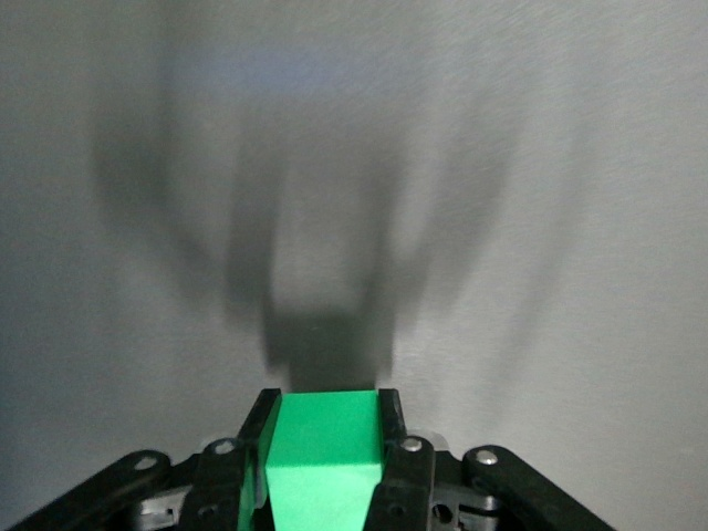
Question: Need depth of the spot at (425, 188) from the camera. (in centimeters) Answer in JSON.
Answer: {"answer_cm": 14.9}

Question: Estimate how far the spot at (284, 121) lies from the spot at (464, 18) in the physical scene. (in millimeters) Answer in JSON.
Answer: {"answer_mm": 64}

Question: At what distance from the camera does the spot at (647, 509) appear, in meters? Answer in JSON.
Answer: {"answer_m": 0.194}

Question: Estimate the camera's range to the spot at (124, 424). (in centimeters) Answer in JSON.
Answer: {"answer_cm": 18.9}

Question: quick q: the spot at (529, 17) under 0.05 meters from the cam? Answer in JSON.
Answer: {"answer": false}

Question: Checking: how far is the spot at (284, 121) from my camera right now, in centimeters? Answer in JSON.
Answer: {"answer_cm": 14.2}

